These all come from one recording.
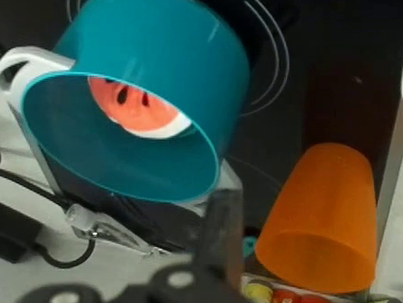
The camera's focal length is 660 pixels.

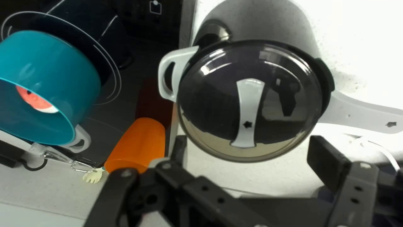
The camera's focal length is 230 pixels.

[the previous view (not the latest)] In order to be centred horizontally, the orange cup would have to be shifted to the left.
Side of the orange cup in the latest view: left.
